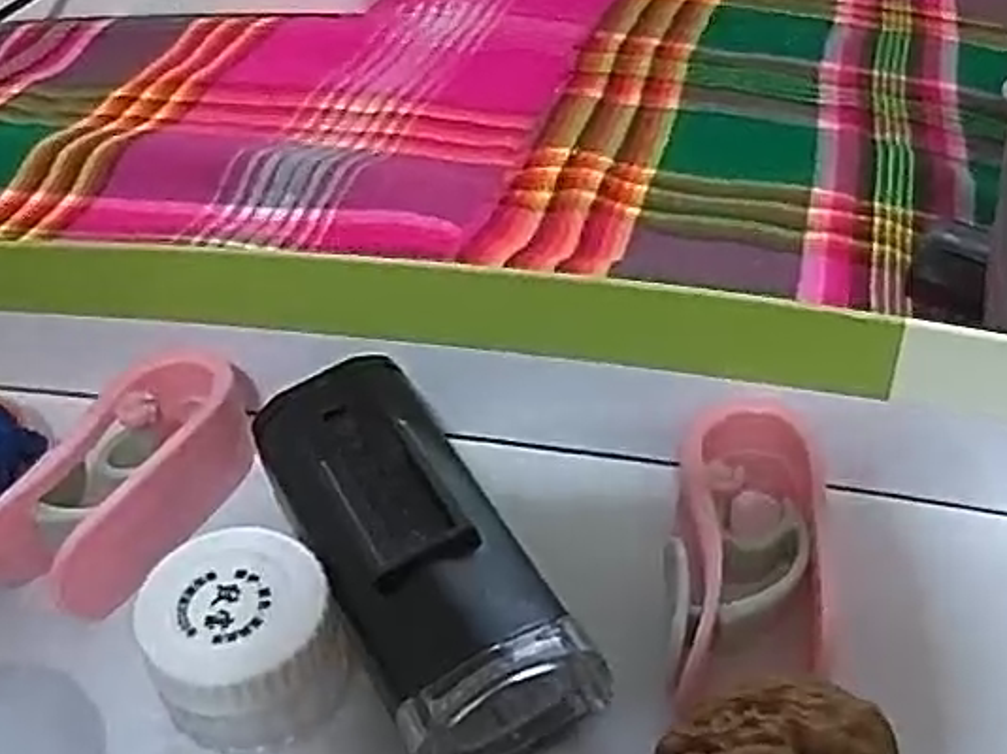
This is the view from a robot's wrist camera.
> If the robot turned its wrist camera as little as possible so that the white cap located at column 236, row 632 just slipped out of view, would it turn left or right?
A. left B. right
B.
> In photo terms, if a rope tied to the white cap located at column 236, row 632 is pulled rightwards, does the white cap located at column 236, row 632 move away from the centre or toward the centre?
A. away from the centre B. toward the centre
B.
